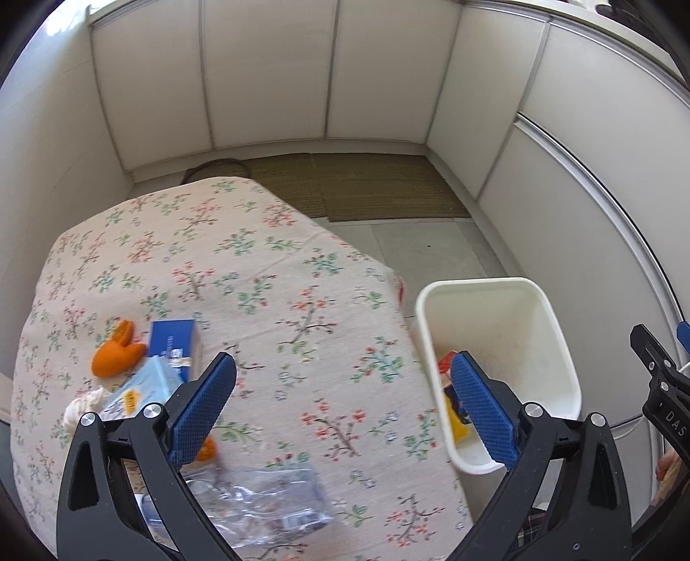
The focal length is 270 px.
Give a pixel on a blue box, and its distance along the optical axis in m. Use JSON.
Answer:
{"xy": [174, 340], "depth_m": 0.212}

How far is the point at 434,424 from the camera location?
211 mm

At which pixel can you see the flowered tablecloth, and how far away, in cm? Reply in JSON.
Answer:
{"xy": [268, 276], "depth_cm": 28.6}

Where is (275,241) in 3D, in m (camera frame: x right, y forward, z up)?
(-0.085, 0.320, 0.051)

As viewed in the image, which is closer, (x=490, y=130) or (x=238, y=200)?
(x=238, y=200)

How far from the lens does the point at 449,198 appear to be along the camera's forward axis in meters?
0.863

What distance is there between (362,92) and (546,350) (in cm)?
87.9

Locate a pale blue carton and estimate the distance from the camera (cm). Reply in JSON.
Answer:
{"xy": [144, 386], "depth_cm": 15.6}

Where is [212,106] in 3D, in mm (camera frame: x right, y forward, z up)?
(-426, 639, 565)

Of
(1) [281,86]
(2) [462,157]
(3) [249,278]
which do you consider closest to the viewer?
(3) [249,278]

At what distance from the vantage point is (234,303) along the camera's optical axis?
0.262 m

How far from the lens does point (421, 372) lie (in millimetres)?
244

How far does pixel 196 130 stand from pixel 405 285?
0.835 metres

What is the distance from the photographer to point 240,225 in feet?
1.079

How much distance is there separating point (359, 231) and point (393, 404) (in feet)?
1.831

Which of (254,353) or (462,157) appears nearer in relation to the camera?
(254,353)

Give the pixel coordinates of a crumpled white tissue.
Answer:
(84, 406)

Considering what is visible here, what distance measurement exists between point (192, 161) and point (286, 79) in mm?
458

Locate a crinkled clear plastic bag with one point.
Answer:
(268, 505)

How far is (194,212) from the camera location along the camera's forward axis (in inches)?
12.94

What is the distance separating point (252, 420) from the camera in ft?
0.655

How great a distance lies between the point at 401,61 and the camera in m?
0.635
